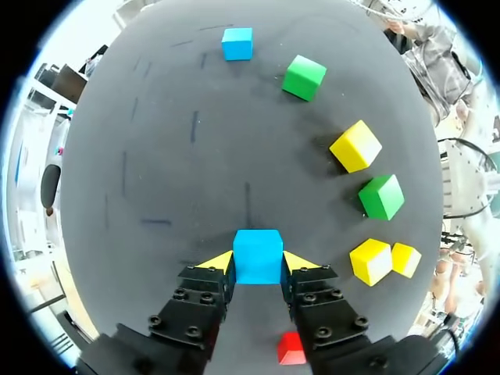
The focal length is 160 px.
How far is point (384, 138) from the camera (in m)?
0.14
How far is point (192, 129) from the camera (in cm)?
13.4
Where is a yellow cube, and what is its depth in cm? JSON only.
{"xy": [356, 148], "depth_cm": 10.6}
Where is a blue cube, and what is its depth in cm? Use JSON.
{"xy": [258, 248], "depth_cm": 9.7}
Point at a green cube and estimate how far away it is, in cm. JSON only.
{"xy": [305, 74], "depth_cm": 11.0}
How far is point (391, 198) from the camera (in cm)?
10.5
